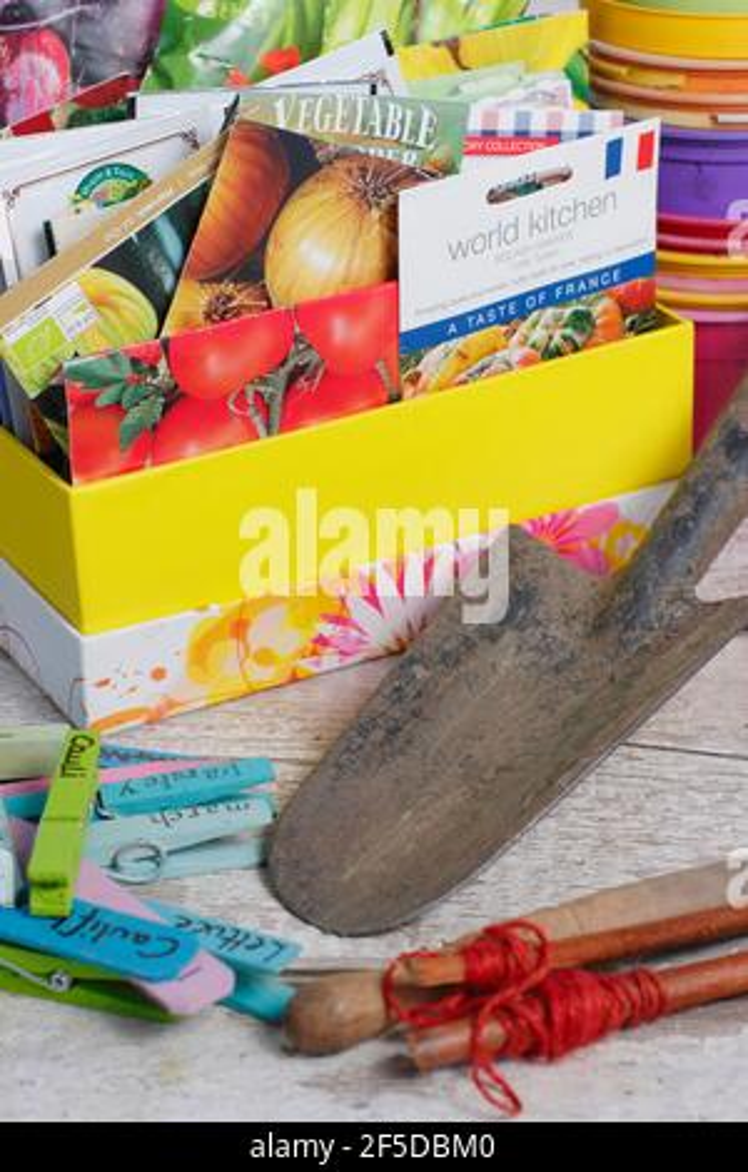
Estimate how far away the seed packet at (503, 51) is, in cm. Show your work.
Edges: (399, 72), (588, 35)
Actual size ≈ 8.4 cm
Size in pixels = √((588 - 399)² + (72 - 35)²) = 193 px
Focal length ≈ 3070 px
Depth = focal length · actual size / size in pixels = 3070 · 8.4 / 193 = 133.6 cm
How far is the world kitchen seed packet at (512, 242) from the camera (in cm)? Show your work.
Edges: (654, 120), (406, 396)
Actual size ≈ 15.3 cm
Size in pixels = √((654 - 406)² + (396 - 120)²) = 371 px
Depth = focal length · actual size / size in pixels = 3070 · 15.3 / 371 = 126.6 cm
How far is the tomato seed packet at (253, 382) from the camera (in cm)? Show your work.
Edges: (68, 424), (398, 340)
Actual size ≈ 13.5 cm
Size in pixels = √((398 - 68)² + (424 - 340)²) = 341 px
Depth = focal length · actual size / size in pixels = 3070 · 13.5 / 341 = 121.5 cm
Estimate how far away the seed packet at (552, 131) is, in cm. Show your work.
Edges: (463, 148), (622, 114)
Actual size ≈ 6.8 cm
Size in pixels = √((622 - 463)² + (148 - 114)²) = 163 px
Depth = focal length · actual size / size in pixels = 3070 · 6.8 / 163 = 128.1 cm
